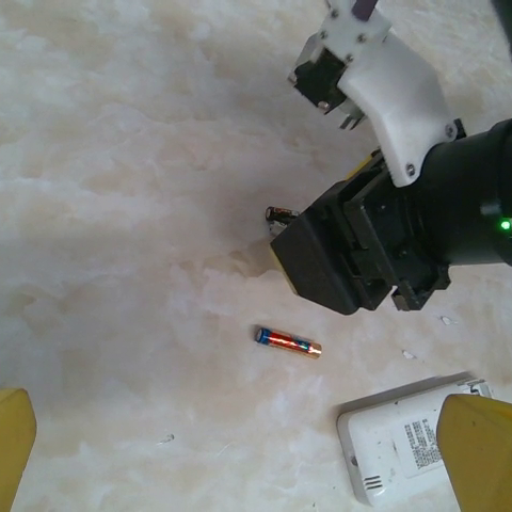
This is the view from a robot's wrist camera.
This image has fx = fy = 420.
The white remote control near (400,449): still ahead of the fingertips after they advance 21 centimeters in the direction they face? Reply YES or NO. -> NO
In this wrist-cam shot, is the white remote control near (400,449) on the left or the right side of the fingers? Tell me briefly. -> I'd say right.
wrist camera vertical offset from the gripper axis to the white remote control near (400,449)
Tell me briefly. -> 14.2 centimeters down in the wrist view.
